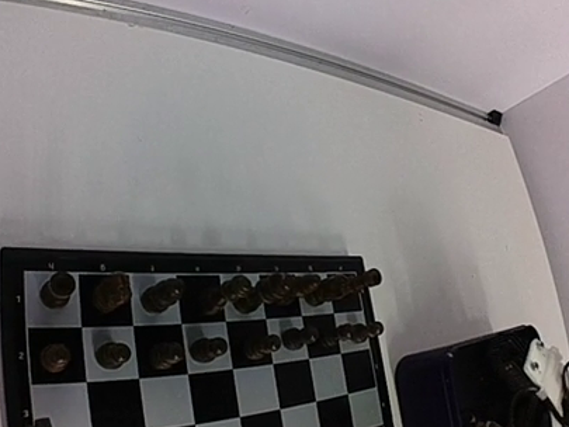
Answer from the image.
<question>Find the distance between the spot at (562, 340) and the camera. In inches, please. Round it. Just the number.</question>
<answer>24</answer>
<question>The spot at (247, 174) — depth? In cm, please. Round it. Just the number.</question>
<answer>38</answer>
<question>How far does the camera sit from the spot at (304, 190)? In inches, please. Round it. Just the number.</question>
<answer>16</answer>
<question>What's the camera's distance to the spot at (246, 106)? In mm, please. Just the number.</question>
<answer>411</answer>
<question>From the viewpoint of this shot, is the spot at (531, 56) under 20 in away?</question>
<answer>No</answer>
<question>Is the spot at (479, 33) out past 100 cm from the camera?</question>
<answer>No</answer>
